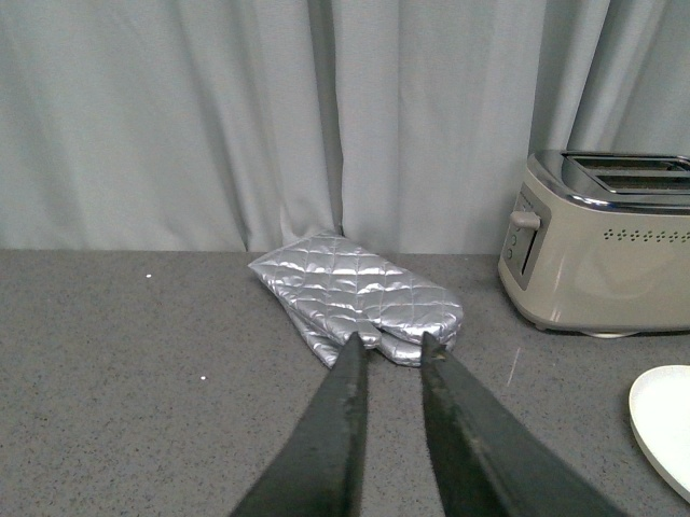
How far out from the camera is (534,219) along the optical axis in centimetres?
48.1

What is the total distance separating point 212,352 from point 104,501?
0.179 metres

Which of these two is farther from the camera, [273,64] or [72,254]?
[72,254]

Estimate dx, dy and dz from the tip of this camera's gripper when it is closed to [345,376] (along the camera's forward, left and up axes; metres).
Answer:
(-0.020, 0.010, -0.003)

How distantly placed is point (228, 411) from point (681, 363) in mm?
518

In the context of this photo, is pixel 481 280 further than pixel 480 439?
Yes

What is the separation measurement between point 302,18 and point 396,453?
0.477 m

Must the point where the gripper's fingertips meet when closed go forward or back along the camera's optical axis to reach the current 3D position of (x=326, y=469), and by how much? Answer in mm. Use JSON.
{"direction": "back", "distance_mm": 40}

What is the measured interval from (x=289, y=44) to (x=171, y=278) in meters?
0.351

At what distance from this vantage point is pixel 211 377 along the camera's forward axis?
18.20 inches

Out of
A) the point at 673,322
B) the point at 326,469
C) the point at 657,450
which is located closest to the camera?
the point at 326,469

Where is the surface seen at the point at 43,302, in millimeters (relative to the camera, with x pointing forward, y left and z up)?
(558, 394, -49)

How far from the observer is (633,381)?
0.475 metres

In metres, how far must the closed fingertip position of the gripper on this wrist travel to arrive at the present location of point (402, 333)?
0.385

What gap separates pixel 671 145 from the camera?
605 mm

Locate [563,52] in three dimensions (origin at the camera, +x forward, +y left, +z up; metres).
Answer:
(0.549, -0.281, 0.274)

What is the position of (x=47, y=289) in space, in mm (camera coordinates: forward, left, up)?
(582, 405, -33)

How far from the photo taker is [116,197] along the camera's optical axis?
24.74 inches

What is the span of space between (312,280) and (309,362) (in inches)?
4.66

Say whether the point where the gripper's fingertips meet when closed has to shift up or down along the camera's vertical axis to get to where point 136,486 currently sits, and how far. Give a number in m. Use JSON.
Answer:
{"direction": "down", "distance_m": 0.168}

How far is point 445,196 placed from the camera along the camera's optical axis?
64.1cm

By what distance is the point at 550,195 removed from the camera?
465mm

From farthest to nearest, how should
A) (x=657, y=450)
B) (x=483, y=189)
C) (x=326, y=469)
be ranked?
1. (x=483, y=189)
2. (x=657, y=450)
3. (x=326, y=469)

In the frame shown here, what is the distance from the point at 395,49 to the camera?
1.668 feet

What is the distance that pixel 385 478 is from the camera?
1.212 feet

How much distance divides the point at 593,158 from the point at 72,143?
696 millimetres
